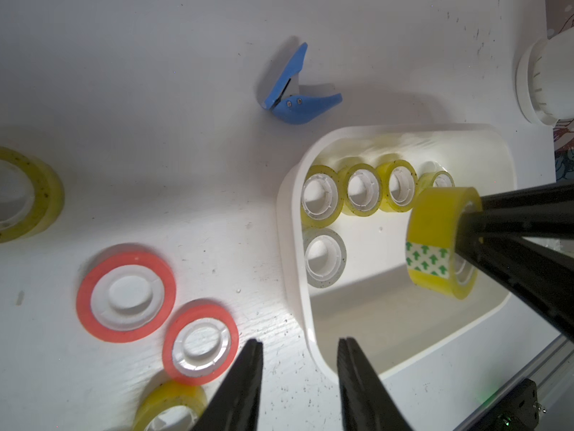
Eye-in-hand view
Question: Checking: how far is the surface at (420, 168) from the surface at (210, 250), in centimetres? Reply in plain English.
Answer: From the surface at (420, 168) to the surface at (210, 250) it is 22.5cm.

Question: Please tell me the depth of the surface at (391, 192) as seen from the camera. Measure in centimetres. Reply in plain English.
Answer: The z-distance from the camera to the surface at (391, 192) is 22.8cm.

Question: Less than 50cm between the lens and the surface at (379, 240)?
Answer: Yes.

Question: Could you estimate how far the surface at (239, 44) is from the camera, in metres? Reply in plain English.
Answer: The surface at (239, 44) lies at roughly 0.188m from the camera.

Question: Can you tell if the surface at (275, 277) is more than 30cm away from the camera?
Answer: No.

